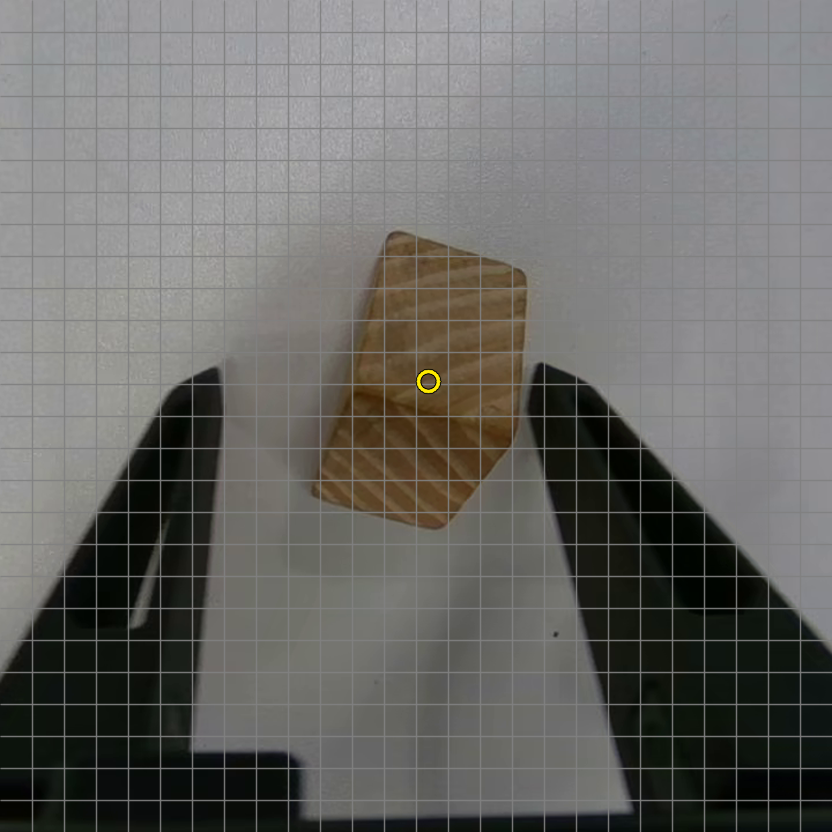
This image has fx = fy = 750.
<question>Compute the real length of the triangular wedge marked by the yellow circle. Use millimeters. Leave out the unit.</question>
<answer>47</answer>
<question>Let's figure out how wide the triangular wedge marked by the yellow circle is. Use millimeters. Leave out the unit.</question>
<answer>25</answer>
